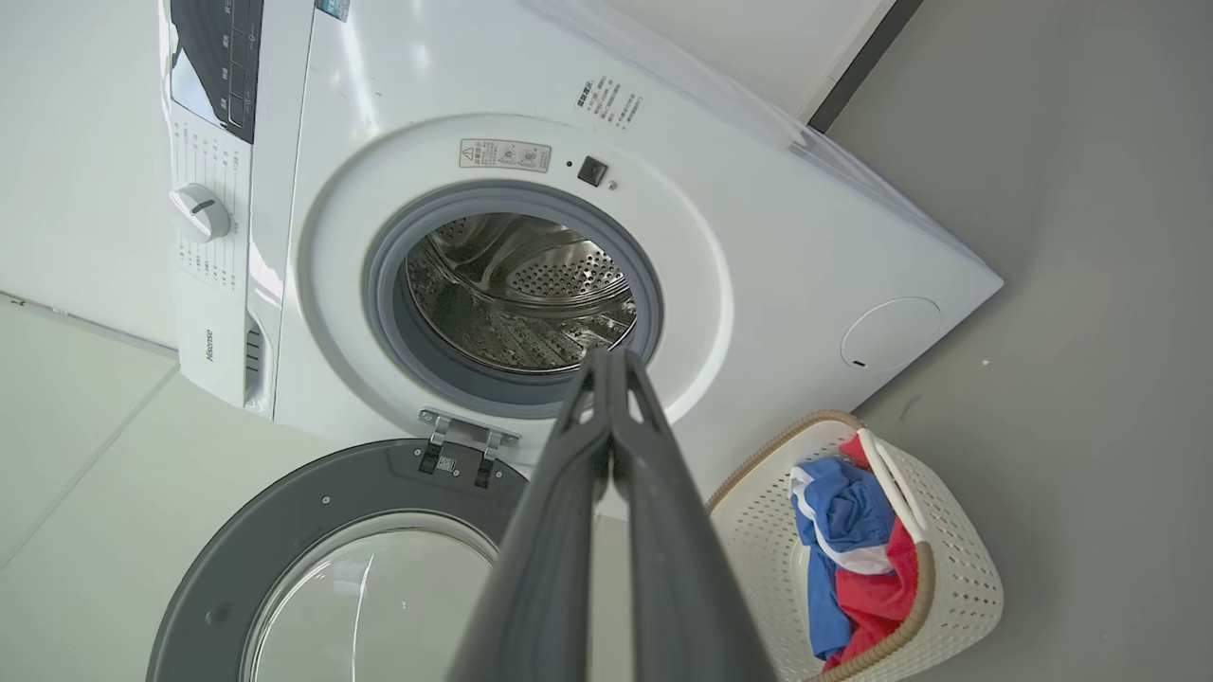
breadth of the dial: 4.6 centimeters
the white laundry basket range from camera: 37.7 centimeters
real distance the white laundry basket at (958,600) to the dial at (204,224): 76.6 centimeters
